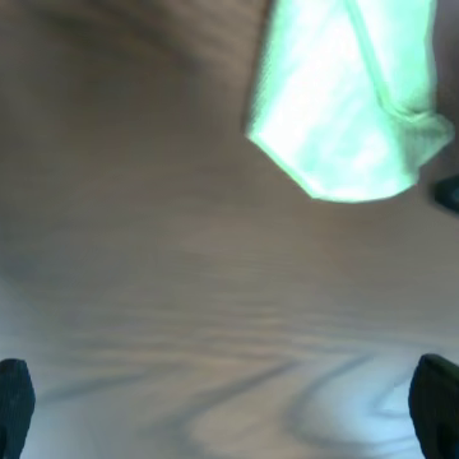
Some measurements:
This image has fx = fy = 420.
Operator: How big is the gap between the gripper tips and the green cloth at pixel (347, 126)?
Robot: 0.257 m from the fingertips.
